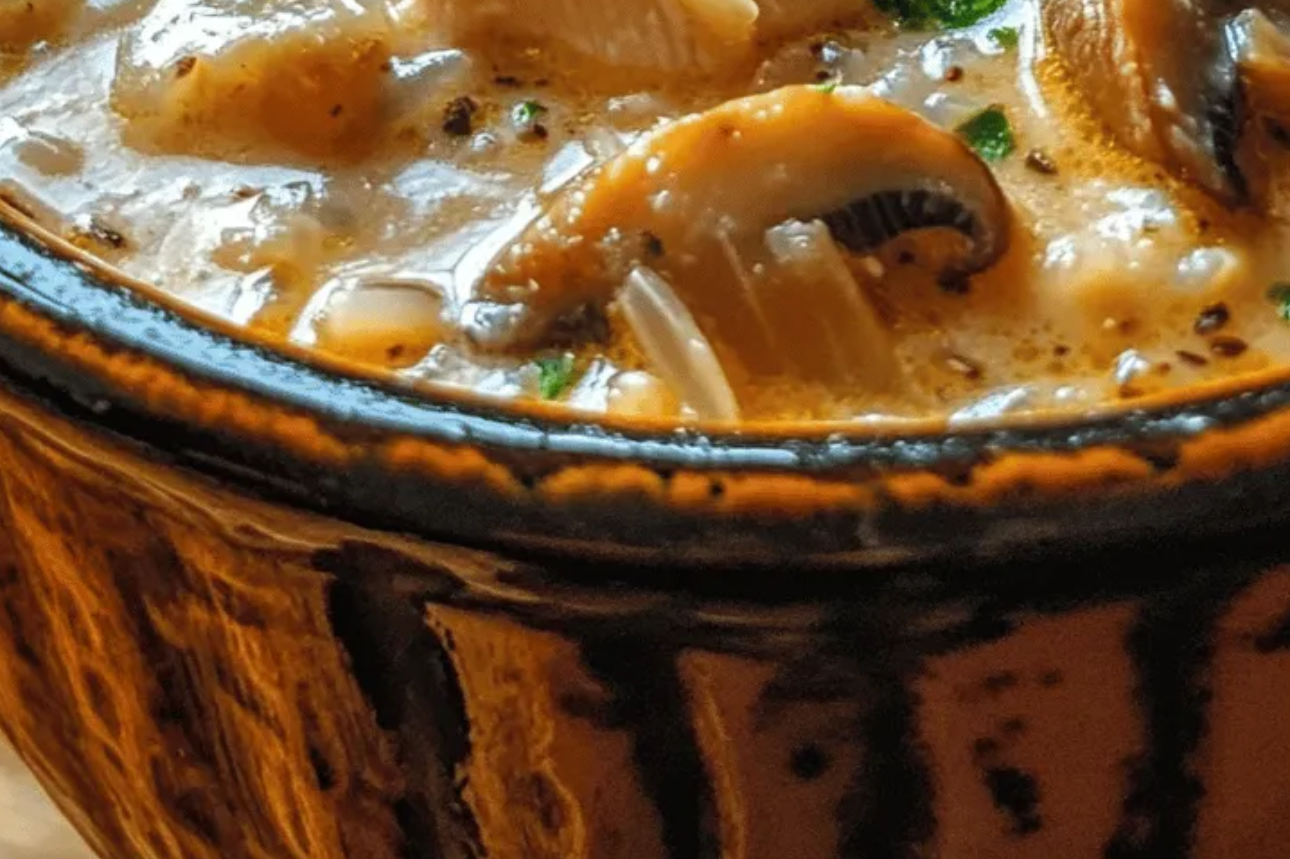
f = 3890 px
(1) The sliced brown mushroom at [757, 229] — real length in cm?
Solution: 3.7 cm
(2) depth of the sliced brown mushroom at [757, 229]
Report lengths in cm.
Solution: 27.2 cm
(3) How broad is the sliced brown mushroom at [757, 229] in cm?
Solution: 1.9 cm
